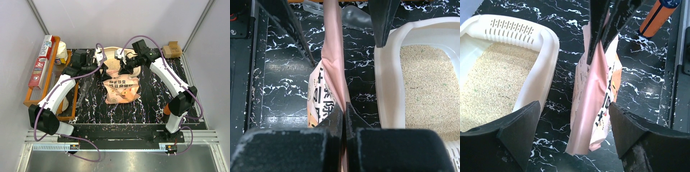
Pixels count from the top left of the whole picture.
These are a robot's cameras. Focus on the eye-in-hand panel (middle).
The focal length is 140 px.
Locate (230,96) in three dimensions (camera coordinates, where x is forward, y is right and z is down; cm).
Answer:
(39.5, -33.0, 2.5)

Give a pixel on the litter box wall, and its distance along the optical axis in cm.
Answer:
[388,79], 29.8 cm

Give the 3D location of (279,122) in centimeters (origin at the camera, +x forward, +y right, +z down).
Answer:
(39.2, -18.7, 9.7)

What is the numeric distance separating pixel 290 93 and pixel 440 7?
1.782 feet

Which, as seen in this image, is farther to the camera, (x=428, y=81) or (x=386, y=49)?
(x=428, y=81)

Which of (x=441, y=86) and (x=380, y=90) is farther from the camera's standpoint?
(x=441, y=86)

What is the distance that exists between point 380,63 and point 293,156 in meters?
0.321

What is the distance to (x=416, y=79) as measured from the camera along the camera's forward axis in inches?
15.59

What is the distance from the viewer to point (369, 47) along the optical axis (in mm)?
427

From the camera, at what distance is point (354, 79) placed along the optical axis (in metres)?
0.413

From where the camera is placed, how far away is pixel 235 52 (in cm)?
40.9

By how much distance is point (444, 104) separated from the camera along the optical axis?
0.393 meters

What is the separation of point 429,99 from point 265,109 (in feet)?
1.513

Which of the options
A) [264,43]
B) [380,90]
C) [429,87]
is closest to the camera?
[380,90]

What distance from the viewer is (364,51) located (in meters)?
0.425

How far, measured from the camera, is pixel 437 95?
0.390m

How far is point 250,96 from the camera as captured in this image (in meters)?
0.405

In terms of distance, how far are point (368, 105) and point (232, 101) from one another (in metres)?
0.386
